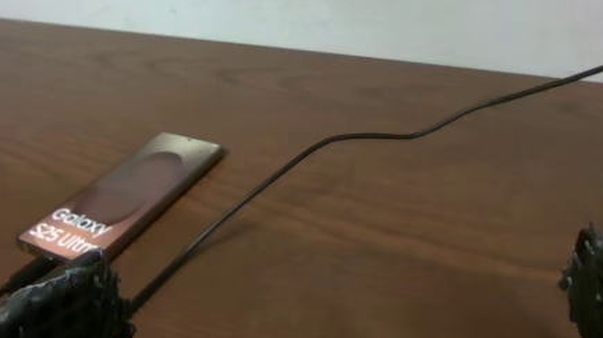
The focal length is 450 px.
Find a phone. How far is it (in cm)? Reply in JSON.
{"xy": [112, 210], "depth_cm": 35.0}
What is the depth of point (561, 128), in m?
0.46
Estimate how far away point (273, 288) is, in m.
0.30
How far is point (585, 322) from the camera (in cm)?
8.8
